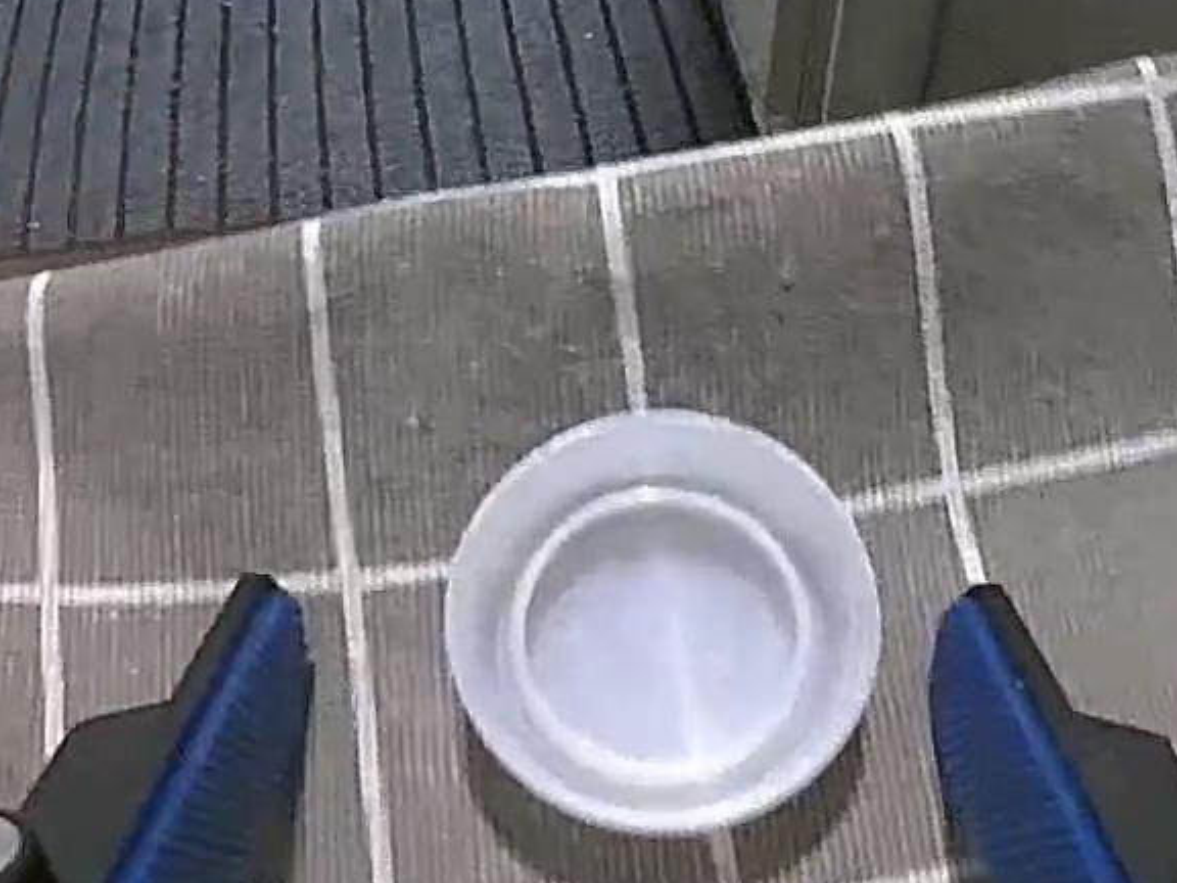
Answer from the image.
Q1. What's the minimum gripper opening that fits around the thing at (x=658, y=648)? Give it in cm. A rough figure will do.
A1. about 4 cm

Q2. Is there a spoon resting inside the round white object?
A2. No, it's empty.

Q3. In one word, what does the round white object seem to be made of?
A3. Plastic

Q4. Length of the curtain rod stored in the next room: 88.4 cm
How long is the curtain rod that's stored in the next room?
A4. The curtain rod is 88.4 cm long.

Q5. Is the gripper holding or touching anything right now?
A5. No, its jaws are open and don't appear to be holding anything.

